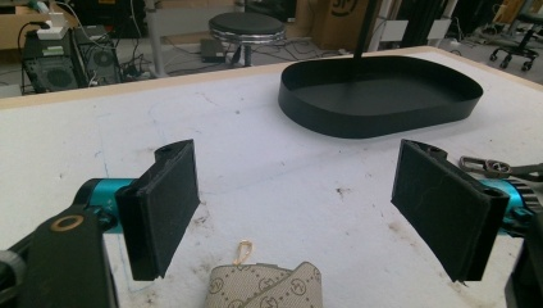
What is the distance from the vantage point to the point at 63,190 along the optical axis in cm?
21.8

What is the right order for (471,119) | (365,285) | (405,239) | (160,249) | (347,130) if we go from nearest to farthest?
(160,249) < (365,285) < (405,239) < (347,130) < (471,119)

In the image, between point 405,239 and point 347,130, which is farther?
point 347,130

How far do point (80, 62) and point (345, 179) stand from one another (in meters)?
1.499

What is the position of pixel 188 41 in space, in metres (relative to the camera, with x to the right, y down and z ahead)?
(-0.706, -0.957, 2.362)

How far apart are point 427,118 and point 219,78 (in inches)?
11.04

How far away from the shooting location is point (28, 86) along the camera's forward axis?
1.343 metres

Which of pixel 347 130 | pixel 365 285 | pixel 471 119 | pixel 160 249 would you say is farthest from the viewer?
pixel 471 119

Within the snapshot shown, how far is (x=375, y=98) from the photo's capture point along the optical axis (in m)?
0.394

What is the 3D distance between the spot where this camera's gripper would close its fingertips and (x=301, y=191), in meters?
0.128

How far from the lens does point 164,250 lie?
0.258 ft

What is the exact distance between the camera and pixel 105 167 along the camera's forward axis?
242 mm

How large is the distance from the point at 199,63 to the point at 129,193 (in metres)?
2.220

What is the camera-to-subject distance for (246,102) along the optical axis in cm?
35.6

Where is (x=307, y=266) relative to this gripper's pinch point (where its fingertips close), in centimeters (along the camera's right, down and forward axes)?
(1.1, 5.6, 4.3)

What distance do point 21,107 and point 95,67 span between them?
1.287 metres

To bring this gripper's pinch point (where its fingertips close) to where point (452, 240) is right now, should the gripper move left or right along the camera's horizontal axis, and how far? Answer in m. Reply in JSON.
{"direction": "right", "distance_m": 0.039}

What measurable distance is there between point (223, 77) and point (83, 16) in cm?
235.4

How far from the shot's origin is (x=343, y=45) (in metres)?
2.686

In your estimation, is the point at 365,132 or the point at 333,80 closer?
the point at 365,132

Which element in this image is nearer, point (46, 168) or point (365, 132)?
point (46, 168)

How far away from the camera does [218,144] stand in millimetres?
281

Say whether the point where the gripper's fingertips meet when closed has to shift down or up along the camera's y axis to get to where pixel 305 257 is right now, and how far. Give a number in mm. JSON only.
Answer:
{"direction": "down", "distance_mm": 63}

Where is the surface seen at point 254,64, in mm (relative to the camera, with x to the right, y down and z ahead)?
(-136, -691, 2153)

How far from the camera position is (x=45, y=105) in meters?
0.310

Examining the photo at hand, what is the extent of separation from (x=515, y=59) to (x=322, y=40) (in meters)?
2.194

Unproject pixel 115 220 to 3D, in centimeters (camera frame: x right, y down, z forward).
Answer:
(-4.3, 1.8, 7.5)
